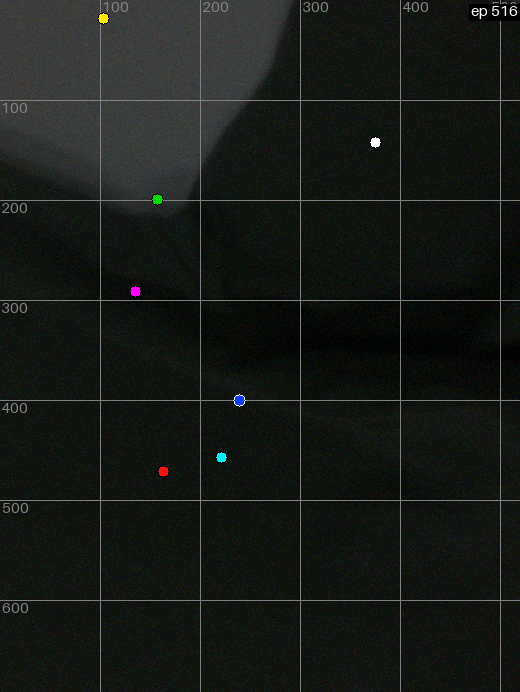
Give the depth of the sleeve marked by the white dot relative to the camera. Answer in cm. 22.0 cm.
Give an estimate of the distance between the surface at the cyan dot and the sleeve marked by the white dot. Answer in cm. 10.8 cm.
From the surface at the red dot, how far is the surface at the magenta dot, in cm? 6.1 cm.
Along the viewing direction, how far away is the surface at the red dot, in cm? 28.4 cm.
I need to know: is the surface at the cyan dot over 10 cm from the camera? Yes.
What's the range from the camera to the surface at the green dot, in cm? 25.3 cm.
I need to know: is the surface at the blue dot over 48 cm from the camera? No.
